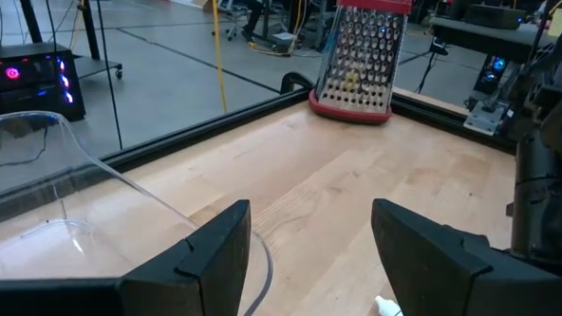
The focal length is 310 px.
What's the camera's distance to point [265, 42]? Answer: Depth: 4.4 meters.
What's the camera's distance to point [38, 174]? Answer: Depth: 0.3 meters.
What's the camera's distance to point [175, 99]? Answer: Depth: 2.7 meters.
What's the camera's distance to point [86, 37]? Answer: Depth: 3.1 meters.
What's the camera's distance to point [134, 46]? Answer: Depth: 3.9 meters.
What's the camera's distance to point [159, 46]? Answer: Depth: 4.0 meters.
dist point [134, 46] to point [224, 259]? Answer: Best guess: 4.5 meters.
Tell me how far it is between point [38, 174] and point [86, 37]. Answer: My estimate is 3.6 meters.
